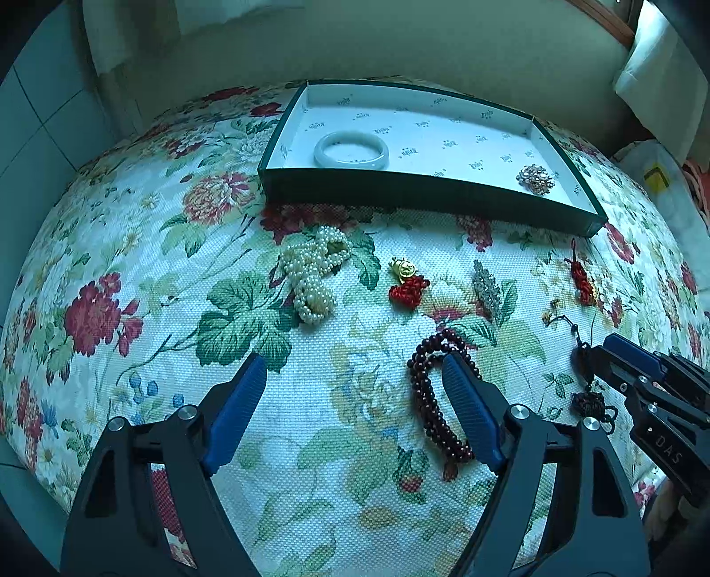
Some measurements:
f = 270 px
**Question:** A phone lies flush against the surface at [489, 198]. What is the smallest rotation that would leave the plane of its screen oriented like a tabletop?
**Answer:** roughly 85 deg

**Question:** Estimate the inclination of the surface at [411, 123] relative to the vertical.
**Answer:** roughly 89 deg

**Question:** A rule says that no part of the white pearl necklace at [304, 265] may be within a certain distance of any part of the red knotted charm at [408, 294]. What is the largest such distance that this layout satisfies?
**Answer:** roughly 3 cm

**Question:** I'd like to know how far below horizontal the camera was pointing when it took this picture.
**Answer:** roughly 61 deg

